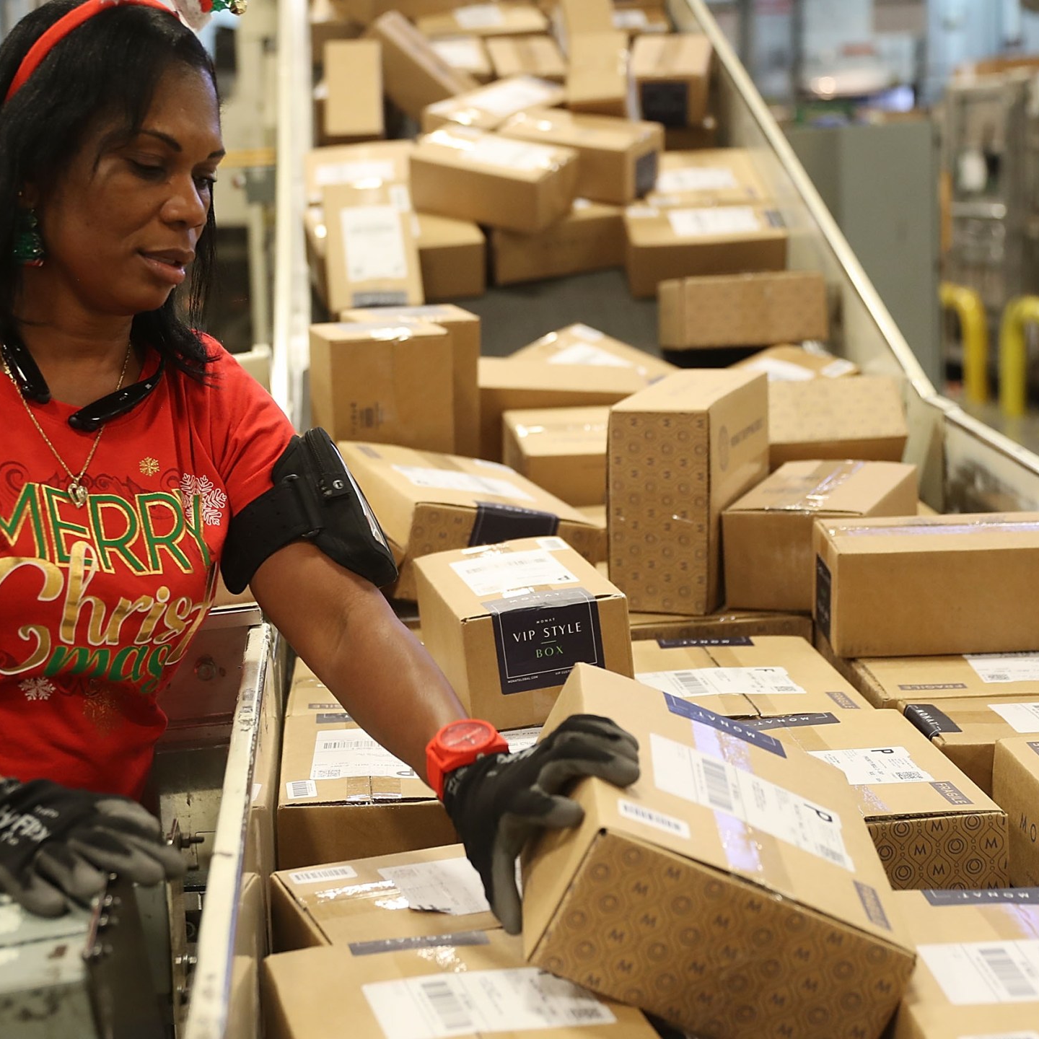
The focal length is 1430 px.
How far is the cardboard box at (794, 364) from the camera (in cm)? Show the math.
Edge pixels: (731, 367), (841, 358)
True span ≈ 30.0 cm
Span in pixels = √((841 - 731)² + (367 - 358)²) = 110 px
Distance = focal length × true span / span in pixels = 1430 × 30.0 / 110 = 390.0 cm
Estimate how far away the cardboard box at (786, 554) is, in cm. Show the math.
Edge pixels: (723, 513), (916, 513)
True span ≈ 36.3 cm
Span in pixels = 916 - 723 = 193 px
Distance = focal length × true span / span in pixels = 1430 × 36.3 / 193 = 269.0 cm
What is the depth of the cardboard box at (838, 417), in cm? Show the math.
Edge pixels: (768, 424), (905, 417)
True span ≈ 31.3 cm
Span in pixels = √((905 - 768)² + (424 - 417)²) = 137 px
Distance = focal length × true span / span in pixels = 1430 × 31.3 / 137 = 326.7 cm
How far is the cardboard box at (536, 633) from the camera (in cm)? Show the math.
Edge pixels: (420, 633), (630, 633)
True span ≈ 31.3 cm
Span in pixels = 630 - 420 = 210 px
Distance = focal length × true span / span in pixels = 1430 × 31.3 / 210 = 213.1 cm
